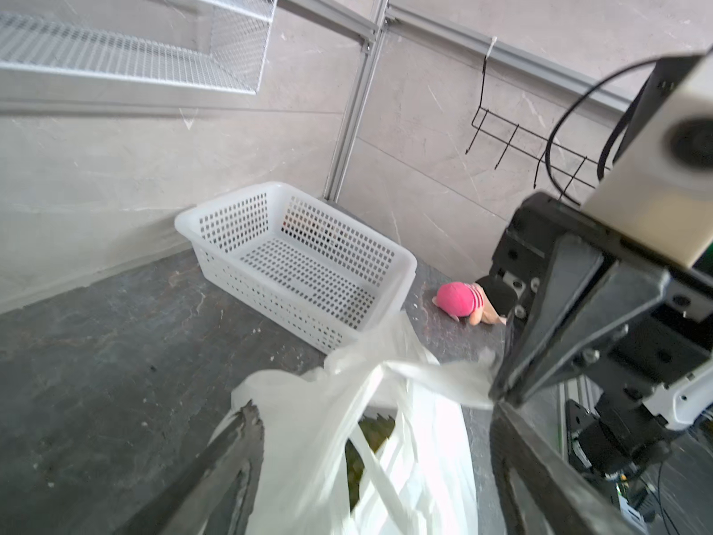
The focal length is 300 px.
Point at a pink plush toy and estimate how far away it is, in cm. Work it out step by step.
Pixel: (462, 299)
Endpoints: (443, 285), (494, 323)
Span in pixels = √((494 − 443)² + (323 − 285)²) = 64 px
True span ≈ 14.2 cm
Distance = focal length × true span ÷ span in pixels = 300 × 14.2 ÷ 64 = 66.6 cm
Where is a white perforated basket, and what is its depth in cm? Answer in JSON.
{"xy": [281, 249], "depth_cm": 63.3}
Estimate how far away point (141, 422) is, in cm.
32.7
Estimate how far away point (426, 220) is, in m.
0.85
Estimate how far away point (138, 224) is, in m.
0.49
